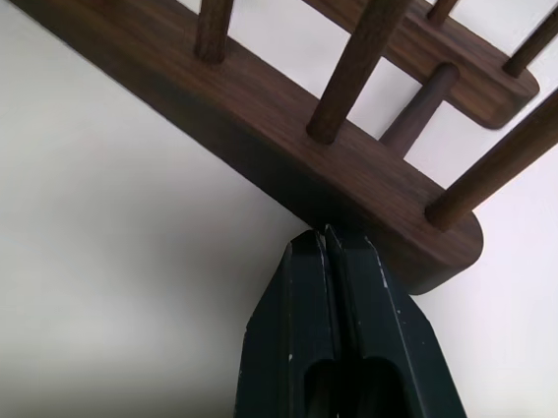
| the spot at pixel (140, 30) z-depth | 112 millimetres. |
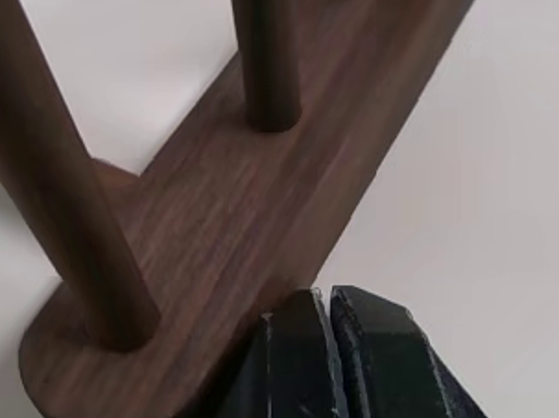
| the spot at pixel (392, 56) z-depth | 119 millimetres. |
